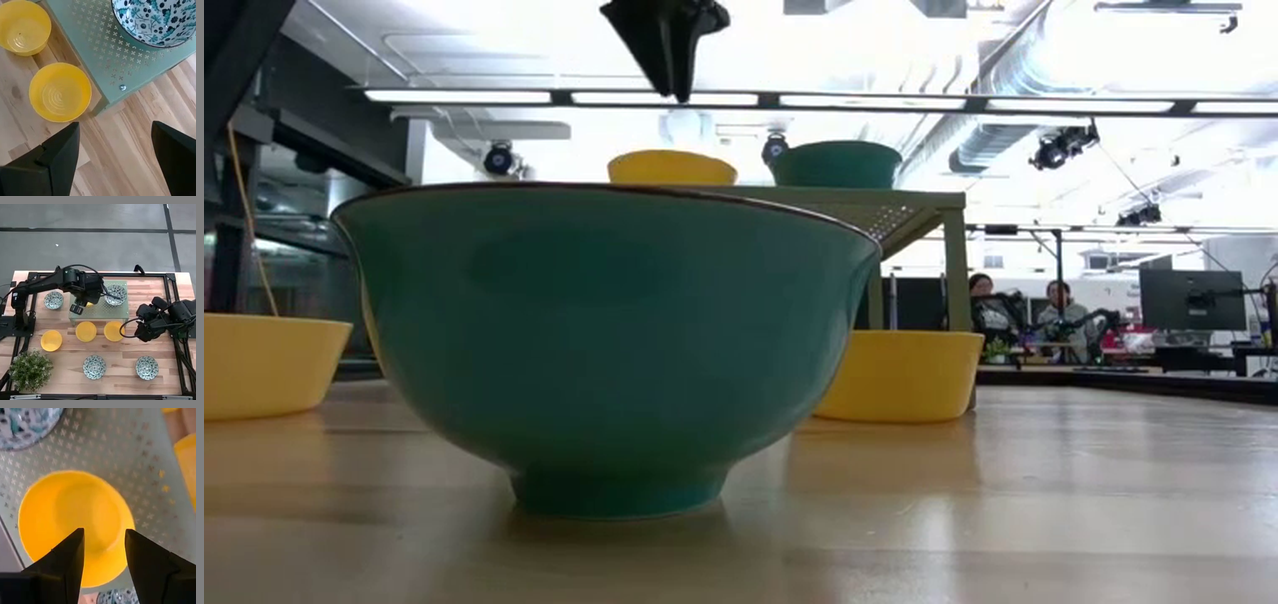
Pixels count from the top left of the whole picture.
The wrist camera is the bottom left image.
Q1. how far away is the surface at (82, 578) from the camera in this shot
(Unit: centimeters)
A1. around 18.6 cm

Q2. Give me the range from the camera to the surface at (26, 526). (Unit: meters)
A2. around 0.178 m

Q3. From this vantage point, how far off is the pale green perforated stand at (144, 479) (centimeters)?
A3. around 18.3 cm

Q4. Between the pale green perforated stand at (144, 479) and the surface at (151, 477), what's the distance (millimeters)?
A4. around 7 mm

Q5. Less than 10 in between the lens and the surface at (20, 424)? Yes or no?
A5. yes

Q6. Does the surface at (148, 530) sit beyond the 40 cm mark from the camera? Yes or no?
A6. no

